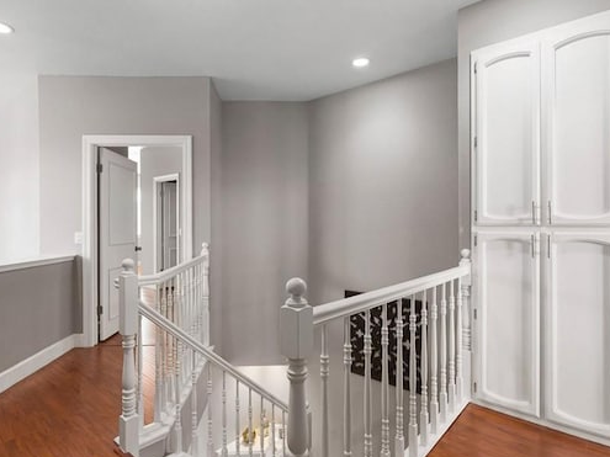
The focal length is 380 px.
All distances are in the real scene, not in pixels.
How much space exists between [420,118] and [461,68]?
105cm

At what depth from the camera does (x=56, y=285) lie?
3.30 meters

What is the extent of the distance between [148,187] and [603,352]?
7.04 m

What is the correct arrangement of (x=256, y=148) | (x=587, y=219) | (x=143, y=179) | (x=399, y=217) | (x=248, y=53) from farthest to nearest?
1. (x=143, y=179)
2. (x=256, y=148)
3. (x=399, y=217)
4. (x=248, y=53)
5. (x=587, y=219)

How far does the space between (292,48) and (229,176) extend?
188 centimetres

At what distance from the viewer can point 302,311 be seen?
3.82 feet

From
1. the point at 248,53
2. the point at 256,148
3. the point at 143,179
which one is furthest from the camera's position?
the point at 143,179

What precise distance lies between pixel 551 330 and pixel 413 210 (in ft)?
5.84

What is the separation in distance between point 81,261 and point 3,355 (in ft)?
3.80

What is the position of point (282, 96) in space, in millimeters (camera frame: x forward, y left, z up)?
(4565, 277, 1595)

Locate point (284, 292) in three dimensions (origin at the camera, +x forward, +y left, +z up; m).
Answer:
(4.66, 0.27, -0.78)

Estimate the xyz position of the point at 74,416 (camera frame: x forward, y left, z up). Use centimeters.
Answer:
(232, 145, -119)

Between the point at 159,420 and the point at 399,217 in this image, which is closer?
the point at 159,420

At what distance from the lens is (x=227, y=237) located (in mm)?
4621

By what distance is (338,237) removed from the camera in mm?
4540

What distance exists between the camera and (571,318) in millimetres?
2258

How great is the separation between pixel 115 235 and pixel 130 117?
50.7 inches

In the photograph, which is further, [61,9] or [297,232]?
[297,232]

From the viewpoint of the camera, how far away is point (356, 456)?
4.31 metres

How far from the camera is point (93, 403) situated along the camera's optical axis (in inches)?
98.8

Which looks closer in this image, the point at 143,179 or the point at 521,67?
the point at 521,67

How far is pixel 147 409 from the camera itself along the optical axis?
2.57 metres

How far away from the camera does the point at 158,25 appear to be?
2720 mm
